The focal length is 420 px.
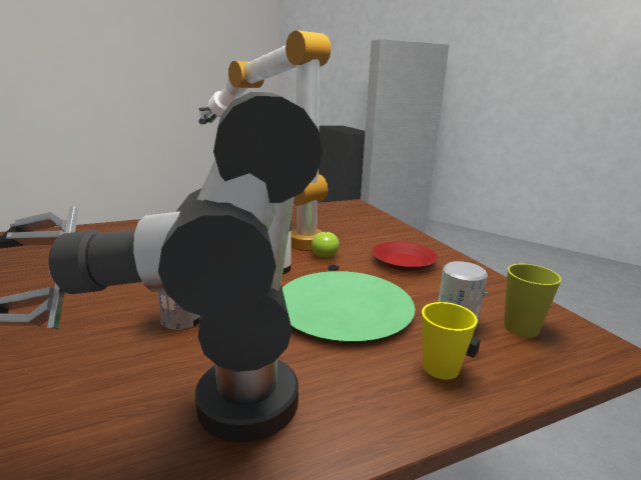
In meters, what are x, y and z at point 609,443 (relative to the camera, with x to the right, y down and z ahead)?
(0.946, 0.667, 1.370)

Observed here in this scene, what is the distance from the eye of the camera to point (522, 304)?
2.341 feet

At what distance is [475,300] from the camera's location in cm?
71.6

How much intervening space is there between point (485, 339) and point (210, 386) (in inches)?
18.33

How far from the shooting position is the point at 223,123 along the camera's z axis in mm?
378

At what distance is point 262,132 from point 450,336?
387 mm

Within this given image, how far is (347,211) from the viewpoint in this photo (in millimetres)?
1409

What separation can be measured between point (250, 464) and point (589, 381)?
0.510 m

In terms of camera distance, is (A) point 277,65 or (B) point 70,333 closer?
(B) point 70,333

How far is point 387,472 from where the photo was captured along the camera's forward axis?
473 mm

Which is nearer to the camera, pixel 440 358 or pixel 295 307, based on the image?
pixel 440 358

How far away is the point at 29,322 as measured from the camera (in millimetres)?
399

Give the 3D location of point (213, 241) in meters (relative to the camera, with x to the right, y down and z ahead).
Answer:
(-0.093, 0.001, 0.363)

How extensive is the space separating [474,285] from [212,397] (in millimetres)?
449

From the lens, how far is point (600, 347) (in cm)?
71.4

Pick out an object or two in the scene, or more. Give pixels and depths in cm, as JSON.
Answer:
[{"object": "plate", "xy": [405, 255], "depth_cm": 105.6}, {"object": "can", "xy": [464, 286], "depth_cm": 70.6}, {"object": "cup", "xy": [446, 341], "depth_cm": 59.2}]

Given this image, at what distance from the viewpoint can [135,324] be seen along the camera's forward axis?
2.416ft
